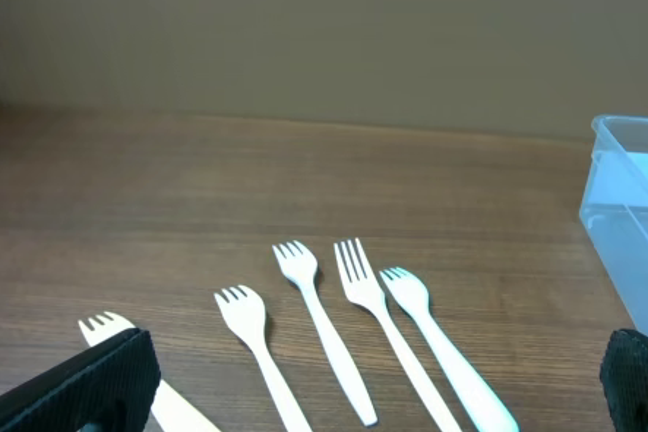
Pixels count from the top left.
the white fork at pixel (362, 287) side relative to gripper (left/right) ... left
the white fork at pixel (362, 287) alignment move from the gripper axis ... left by 1.6 cm, down by 15.2 cm
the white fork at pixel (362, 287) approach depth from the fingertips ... 21.3 cm
